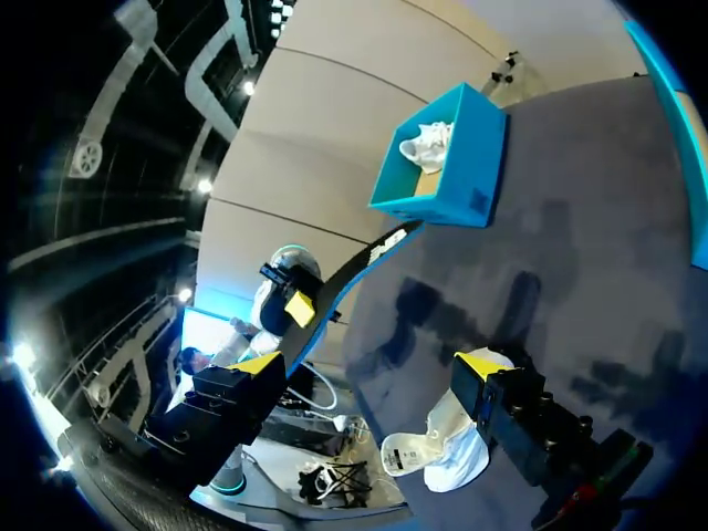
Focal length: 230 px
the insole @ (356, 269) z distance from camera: 23.6 centimetres
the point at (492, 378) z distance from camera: 7.1 centimetres
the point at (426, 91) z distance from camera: 151.7 centimetres
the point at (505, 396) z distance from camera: 6.0 centimetres
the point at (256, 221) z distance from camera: 170.8 centimetres
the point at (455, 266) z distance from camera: 49.3 centimetres
